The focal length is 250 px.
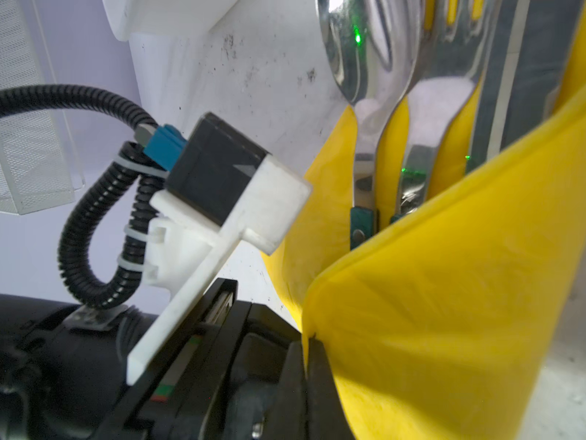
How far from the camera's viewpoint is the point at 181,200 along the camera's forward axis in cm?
8.9

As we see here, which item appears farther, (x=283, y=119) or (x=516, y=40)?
(x=283, y=119)

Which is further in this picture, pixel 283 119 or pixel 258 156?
pixel 283 119

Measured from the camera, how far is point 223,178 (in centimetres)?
8.6

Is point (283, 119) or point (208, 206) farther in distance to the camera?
point (283, 119)

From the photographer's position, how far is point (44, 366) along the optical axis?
0.101 meters

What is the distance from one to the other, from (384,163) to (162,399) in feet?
0.363

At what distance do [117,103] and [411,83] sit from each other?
121mm

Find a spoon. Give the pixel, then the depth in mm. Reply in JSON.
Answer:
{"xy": [368, 57], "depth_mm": 86}

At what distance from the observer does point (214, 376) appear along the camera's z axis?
0.290ft

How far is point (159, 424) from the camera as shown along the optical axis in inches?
2.88

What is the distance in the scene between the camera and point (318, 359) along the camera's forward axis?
8.2 cm

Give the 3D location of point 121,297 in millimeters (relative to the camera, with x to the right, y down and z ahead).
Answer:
(-72, 30, 109)

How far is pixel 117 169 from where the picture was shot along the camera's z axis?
10.2 centimetres

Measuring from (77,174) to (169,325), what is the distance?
54.7cm

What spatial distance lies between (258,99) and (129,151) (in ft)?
0.328

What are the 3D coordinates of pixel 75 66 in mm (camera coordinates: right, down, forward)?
(-389, -258, 453)

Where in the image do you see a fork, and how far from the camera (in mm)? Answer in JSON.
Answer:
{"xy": [448, 64], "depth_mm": 78}

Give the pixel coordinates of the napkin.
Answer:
[451, 285]

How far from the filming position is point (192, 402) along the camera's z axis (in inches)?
3.12
